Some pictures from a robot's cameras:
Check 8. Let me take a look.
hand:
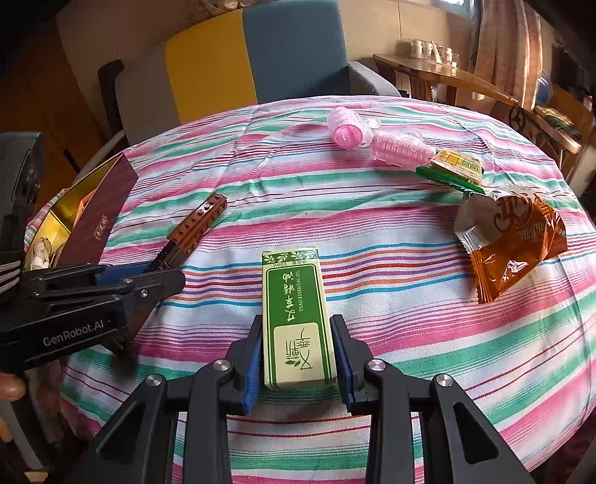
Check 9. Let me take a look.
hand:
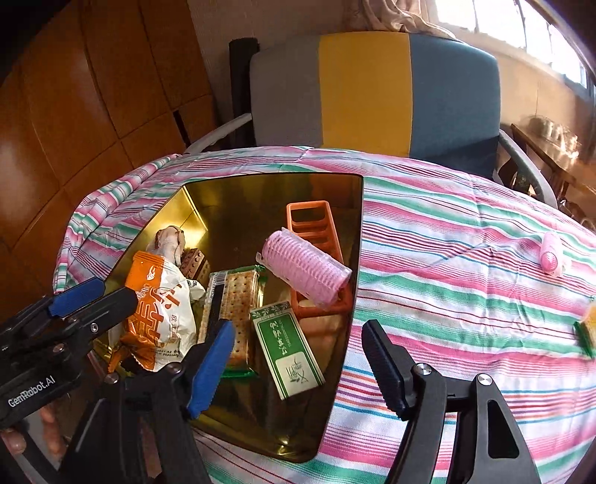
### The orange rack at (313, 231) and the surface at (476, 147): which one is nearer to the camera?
orange rack at (313, 231)

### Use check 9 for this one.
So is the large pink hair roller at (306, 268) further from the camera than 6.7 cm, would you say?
Yes

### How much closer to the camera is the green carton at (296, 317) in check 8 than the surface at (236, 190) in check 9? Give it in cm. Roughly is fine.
20

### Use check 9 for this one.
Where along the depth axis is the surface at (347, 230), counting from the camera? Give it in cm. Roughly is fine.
25

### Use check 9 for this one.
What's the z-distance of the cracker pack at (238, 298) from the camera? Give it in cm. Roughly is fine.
19

